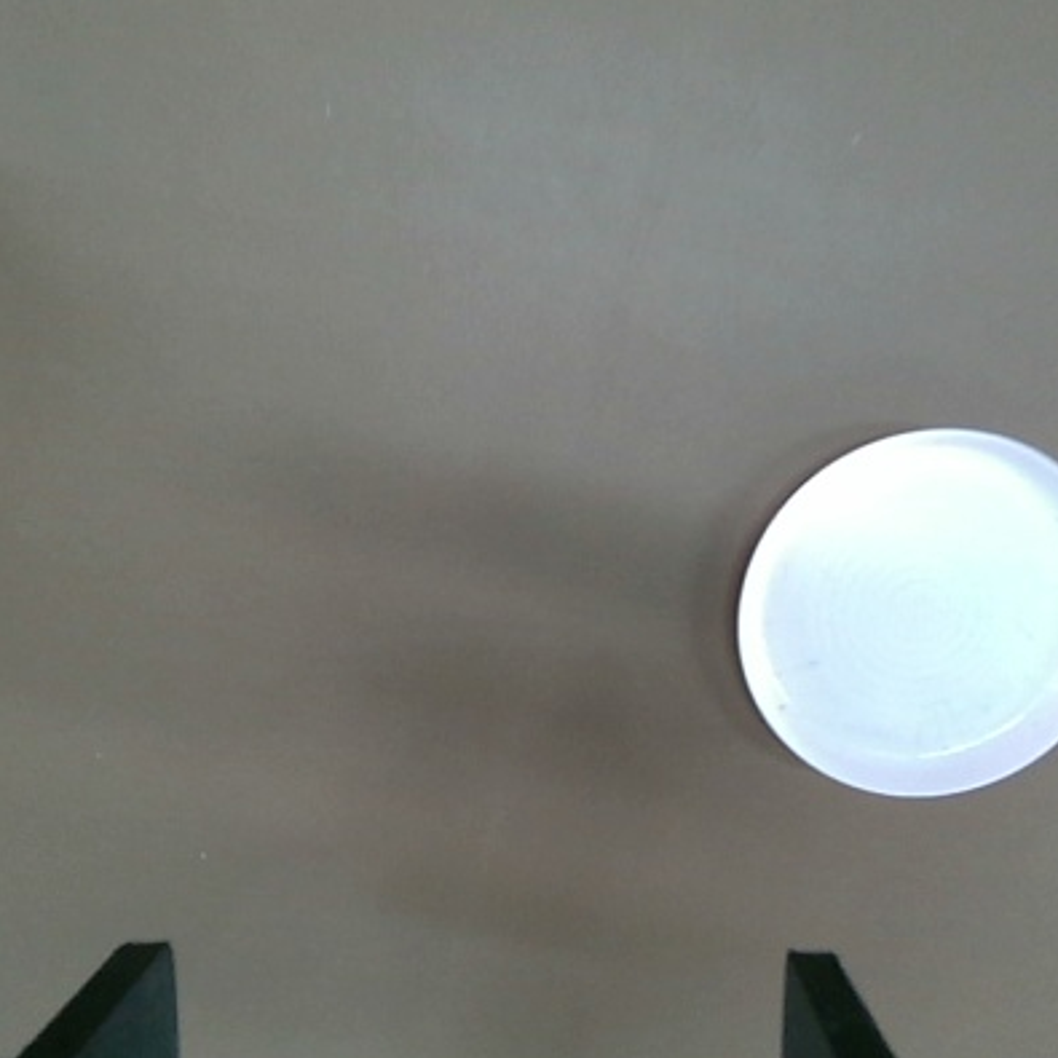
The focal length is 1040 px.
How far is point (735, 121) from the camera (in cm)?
46.8
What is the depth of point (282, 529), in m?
0.524
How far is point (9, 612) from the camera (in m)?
0.541
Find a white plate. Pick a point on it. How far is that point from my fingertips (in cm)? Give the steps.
Where the fingertips would meet: at (490, 976), depth ≈ 16.4 cm
White plate: at (930, 620), depth ≈ 52.0 cm
Ahead = object depth - fingertip depth = 52.0 - 16.4 = 35.6 cm
Right of the fingertips ≈ 19.8 cm
Down from the fingertips ≈ -4.9 cm
Straight-line distance = √(ahead² + right² + down²) = √(35.6² + 19.8² + (-4.9)²) = 41.0 cm
